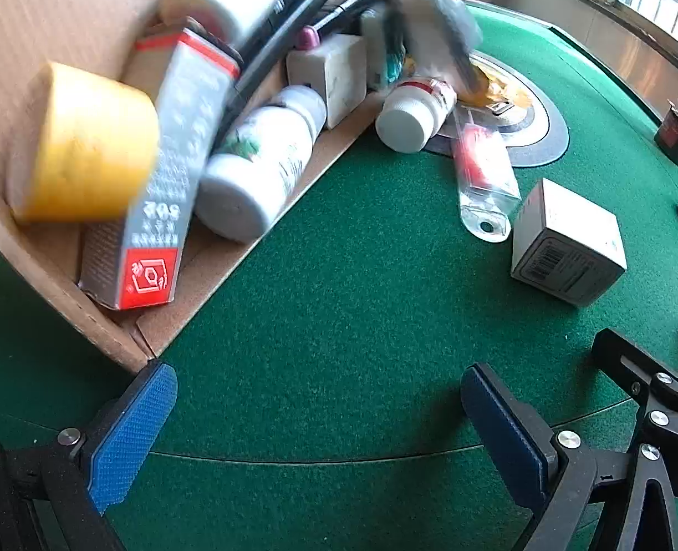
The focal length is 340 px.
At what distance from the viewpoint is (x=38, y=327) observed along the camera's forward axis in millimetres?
113

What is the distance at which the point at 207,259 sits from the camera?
13.3 centimetres

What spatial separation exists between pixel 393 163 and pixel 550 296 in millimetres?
106

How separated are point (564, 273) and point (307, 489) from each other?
0.13 metres

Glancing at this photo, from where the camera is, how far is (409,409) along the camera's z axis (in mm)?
111

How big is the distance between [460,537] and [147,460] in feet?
0.37

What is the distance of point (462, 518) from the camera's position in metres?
0.09

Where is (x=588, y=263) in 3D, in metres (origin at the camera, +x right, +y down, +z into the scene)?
(0.104, -0.005, 0.115)

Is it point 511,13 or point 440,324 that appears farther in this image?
point 511,13

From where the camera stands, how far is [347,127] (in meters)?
0.18

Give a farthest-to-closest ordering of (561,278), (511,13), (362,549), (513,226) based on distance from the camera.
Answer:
(511,13) → (513,226) → (561,278) → (362,549)

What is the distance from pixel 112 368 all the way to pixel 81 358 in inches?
0.71

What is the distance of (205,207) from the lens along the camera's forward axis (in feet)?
0.39

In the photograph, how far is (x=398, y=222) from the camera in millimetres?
155

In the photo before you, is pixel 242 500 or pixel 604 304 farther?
pixel 604 304

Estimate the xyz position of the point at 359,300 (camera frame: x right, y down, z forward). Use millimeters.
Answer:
(8, 10, 133)

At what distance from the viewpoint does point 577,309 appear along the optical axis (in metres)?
0.14
